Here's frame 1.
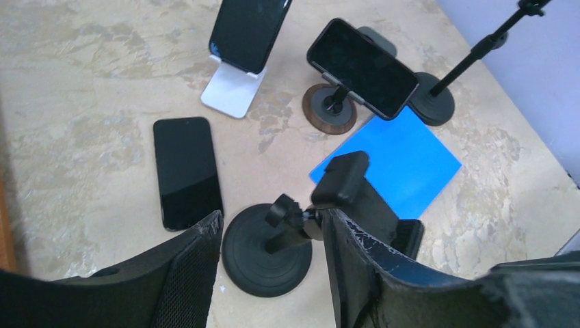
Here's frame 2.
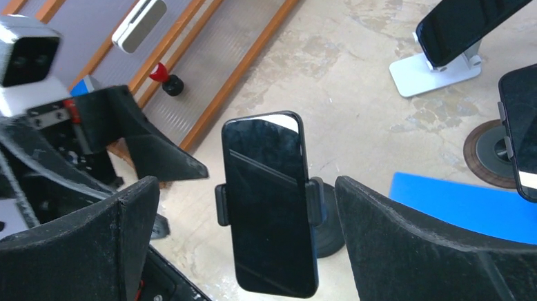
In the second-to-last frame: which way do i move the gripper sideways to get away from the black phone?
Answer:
Right
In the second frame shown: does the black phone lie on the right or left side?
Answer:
Right
